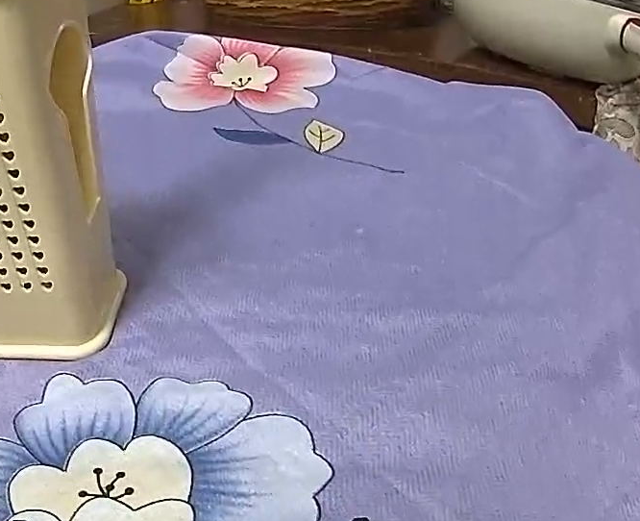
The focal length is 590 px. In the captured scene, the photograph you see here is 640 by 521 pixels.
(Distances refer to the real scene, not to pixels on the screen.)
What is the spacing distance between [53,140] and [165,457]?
0.12m

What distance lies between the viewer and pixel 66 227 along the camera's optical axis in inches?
7.98

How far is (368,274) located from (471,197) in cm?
10.5

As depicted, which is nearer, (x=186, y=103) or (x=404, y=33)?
(x=186, y=103)

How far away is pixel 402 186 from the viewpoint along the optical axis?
1.180 feet

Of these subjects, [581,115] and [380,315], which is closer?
[380,315]

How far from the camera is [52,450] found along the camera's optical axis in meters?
0.19

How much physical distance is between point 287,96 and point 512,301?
298mm

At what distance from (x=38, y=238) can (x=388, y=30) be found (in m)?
0.68

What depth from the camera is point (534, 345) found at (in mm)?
242

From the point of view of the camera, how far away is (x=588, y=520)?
17.3cm

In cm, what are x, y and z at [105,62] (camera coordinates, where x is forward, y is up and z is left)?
(55.0, 20.8, 20.4)

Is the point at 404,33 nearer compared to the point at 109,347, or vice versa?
the point at 109,347

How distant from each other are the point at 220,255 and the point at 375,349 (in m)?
0.10

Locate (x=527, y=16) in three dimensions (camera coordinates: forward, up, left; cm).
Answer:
(60.2, 27.9, -24.3)

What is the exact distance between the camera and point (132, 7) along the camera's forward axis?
37.85 inches

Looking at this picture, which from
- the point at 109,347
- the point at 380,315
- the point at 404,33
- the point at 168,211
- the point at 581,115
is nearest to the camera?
the point at 109,347

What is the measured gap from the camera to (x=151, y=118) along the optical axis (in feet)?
1.47

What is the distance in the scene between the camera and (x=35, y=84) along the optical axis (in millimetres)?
167

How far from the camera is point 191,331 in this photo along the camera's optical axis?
24.8 centimetres

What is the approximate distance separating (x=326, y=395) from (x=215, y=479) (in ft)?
0.18

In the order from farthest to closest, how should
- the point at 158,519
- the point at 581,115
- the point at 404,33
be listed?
1. the point at 404,33
2. the point at 581,115
3. the point at 158,519

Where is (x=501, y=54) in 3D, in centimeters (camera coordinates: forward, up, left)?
(68.0, 25.8, -23.1)
